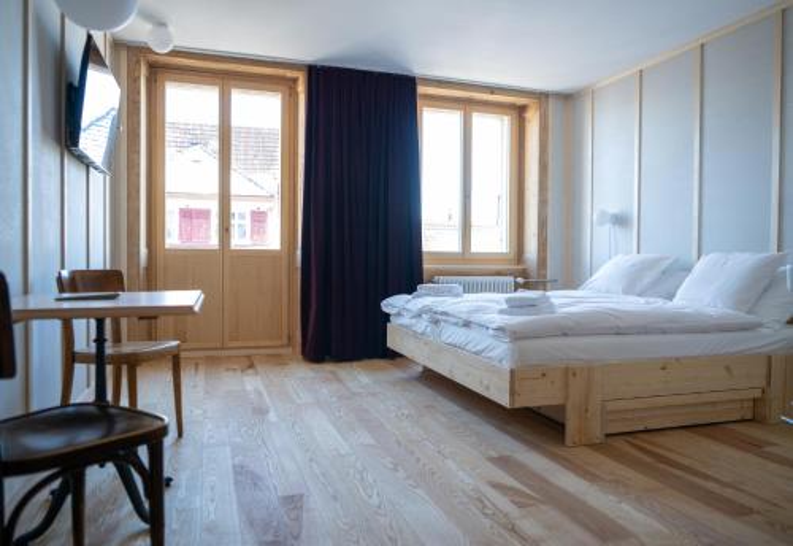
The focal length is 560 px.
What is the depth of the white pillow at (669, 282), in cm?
394.9
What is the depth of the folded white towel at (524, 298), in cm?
287.1
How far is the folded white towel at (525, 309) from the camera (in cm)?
285.4
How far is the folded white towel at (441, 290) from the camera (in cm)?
400.4
